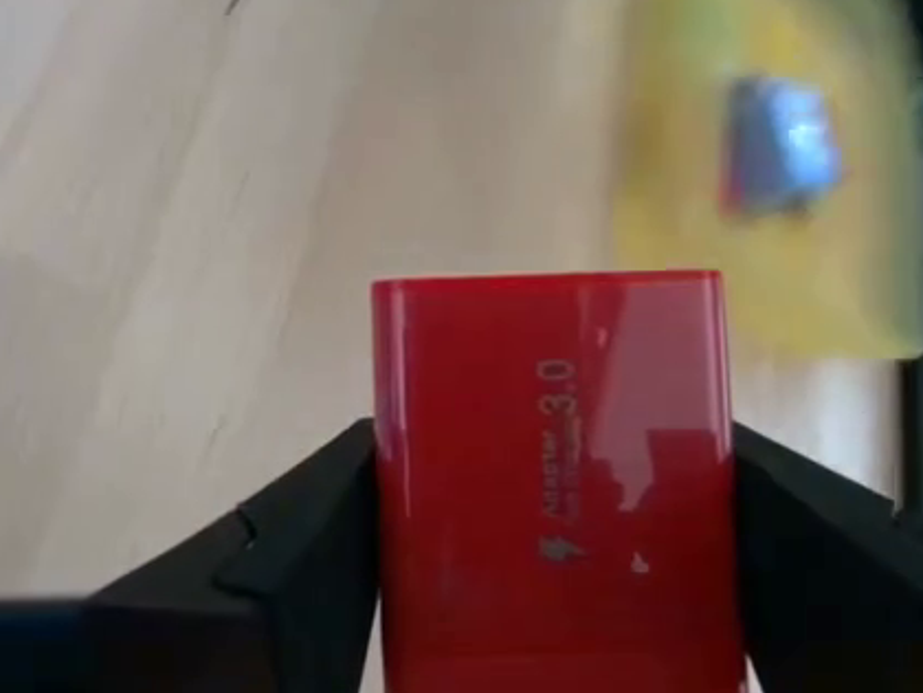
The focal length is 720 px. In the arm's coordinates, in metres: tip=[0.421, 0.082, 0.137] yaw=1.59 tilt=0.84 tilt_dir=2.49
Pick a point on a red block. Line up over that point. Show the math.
Red block: at (554, 485)
Going straight down, the gripper lands at: (556, 449)
Offset right in the image ~ -0.013 m
Offset up in the image ~ -0.006 m
Image right, in the arm's axes = (cos(yaw), sin(yaw)) = (cos(1.59), sin(1.59)) = (-0.019, 1.000)
Image up, in the arm's axes = (-sin(yaw), cos(yaw)) = (-1.000, -0.019)
Move = offset right * image right + offset up * image up = -0.013 * (-0.019, 1.000) + (-0.006) * (-1.000, -0.019) = (0.006, -0.013) m
Target = tip + move = (0.421, 0.082) + (0.006, -0.013) = (0.427, 0.069) m
Distance to move = sqrt(0.006**2 + (-0.013)**2) = 0.014 m
Lined up to begin with (within 0.02 m)? 0.014 < 0.02, so yes
